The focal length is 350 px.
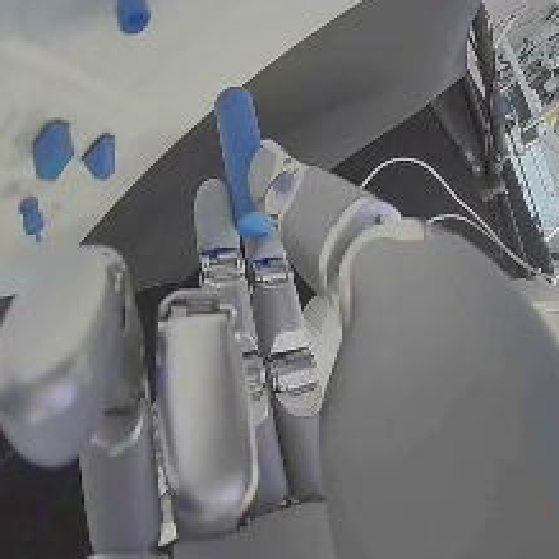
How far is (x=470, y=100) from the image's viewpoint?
64.7 centimetres

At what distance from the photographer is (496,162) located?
59.4cm

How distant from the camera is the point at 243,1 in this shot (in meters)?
0.173

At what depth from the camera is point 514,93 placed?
2.668 m

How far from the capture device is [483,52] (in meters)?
0.527

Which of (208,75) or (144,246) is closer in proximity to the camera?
(208,75)

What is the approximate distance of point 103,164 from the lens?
0.202 m

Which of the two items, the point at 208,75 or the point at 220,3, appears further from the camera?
the point at 208,75

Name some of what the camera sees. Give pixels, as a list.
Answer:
- long blue peg (238, 149)

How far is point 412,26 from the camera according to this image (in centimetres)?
29.4

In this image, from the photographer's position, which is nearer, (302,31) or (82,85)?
(82,85)

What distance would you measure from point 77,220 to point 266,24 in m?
0.204

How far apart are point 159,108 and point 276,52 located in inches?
3.57

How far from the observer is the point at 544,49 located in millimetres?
2518

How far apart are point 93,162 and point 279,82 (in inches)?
6.38

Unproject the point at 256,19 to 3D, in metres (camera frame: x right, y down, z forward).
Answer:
(-0.019, -0.127, 0.193)

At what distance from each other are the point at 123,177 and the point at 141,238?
151mm

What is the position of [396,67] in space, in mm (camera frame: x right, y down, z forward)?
(135, -209, 374)
